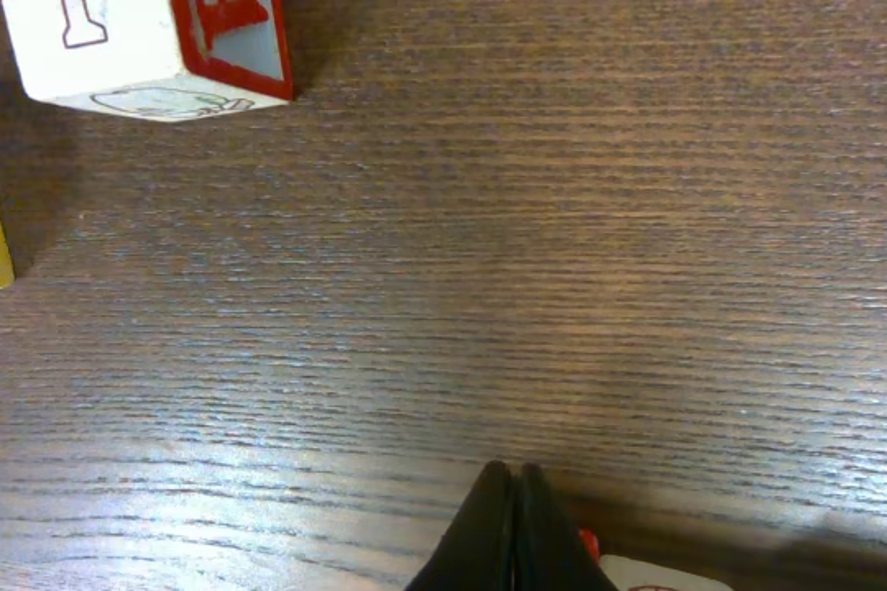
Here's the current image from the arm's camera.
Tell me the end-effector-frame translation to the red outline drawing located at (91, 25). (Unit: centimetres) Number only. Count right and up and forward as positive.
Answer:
(-6.7, 7.5, 2.2)
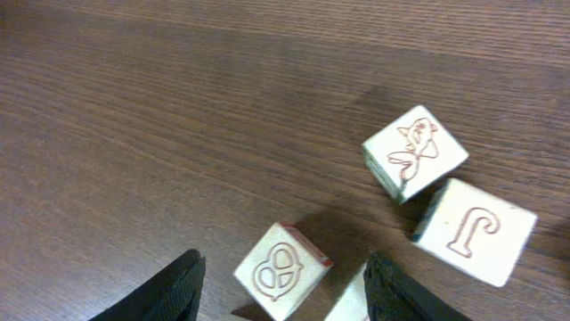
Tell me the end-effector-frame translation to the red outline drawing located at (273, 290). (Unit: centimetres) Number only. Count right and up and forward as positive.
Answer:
(-0.4, -3.0, 1.6)
